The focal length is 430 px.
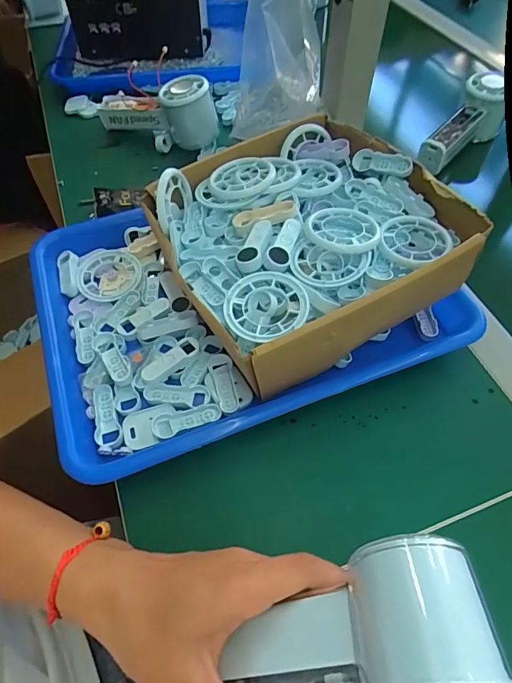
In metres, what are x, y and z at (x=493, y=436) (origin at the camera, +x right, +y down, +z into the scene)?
(0.173, 0.070, 0.316)

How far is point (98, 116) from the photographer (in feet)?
1.850

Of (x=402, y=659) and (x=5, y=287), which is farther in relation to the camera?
(x=5, y=287)

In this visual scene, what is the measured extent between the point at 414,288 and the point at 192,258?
16.4 cm

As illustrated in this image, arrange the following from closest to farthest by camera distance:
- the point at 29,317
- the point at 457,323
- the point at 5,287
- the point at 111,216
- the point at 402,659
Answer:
1. the point at 402,659
2. the point at 457,323
3. the point at 111,216
4. the point at 5,287
5. the point at 29,317

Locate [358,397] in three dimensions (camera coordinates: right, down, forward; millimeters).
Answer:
(79, 43, 333)

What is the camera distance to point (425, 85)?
129.4 cm

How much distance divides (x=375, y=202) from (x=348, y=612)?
28.9cm

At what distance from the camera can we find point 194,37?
60.5 centimetres

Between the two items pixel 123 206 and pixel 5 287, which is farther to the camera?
pixel 5 287

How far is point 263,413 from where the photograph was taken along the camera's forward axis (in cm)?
30.2

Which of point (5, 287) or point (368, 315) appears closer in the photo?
point (368, 315)

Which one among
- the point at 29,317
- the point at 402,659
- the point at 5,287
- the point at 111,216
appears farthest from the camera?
the point at 29,317

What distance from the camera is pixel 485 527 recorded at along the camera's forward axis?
0.284m

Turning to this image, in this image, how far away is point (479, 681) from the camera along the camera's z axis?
0.493 feet

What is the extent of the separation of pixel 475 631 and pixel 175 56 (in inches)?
28.46

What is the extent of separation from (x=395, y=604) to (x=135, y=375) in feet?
0.773

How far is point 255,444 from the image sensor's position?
1.057 feet

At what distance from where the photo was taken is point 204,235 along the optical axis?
351 mm

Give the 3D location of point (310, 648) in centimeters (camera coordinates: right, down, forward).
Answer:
(2.5, 13.8, 19.5)

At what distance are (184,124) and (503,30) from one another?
629 mm

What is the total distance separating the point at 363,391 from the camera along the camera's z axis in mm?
335

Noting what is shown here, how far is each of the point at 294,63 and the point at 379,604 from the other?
404 millimetres
